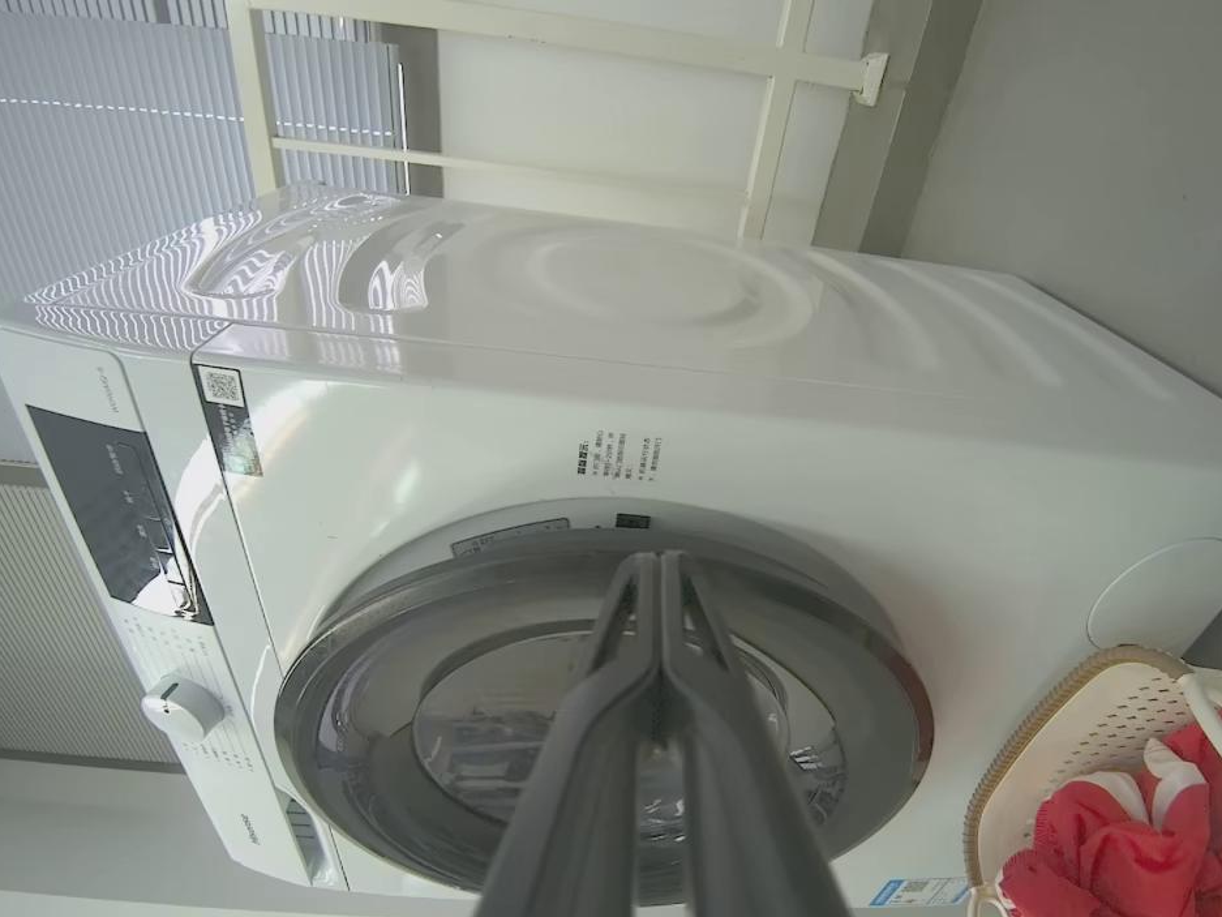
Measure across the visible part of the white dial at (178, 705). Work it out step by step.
Actual size ≈ 6.0 cm
Edges: (156, 683), (207, 734)
Apparent size = √((207 - 156)² + (734 - 683)²) = 72 px
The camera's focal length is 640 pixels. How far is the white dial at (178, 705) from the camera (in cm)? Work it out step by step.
Depth = focal length × actual size / apparent size = 640 × 6.0 / 72 = 53.3 cm
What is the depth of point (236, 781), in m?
0.580
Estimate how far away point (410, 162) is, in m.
1.161
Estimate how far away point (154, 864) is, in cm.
171.8
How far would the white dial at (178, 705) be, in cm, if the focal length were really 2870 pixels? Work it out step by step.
Depth = focal length × actual size / apparent size = 2870 × 6.0 / 72 = 239.2 cm
